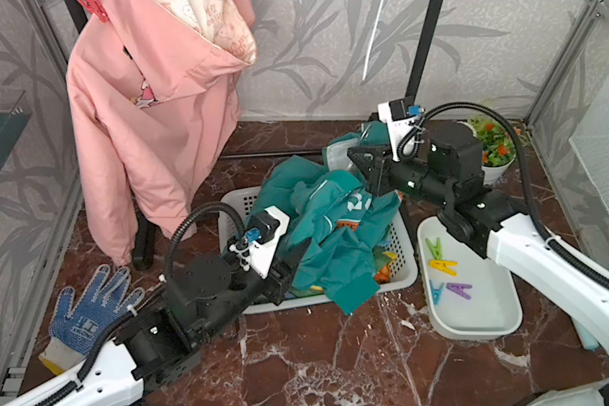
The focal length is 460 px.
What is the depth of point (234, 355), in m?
0.851
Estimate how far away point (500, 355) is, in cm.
85.2
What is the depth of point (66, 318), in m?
0.890
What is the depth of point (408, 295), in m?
0.928
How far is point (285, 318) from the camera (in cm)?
89.8
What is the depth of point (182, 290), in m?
0.517
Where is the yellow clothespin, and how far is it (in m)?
(437, 263), 0.951 m
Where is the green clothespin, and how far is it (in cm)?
(437, 255), 96.7 cm
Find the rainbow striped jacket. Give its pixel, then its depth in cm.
(382, 258), 88.0 cm
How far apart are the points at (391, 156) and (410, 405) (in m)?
0.443
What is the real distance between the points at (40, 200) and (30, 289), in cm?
19.3
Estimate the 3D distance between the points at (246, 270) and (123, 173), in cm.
27.4
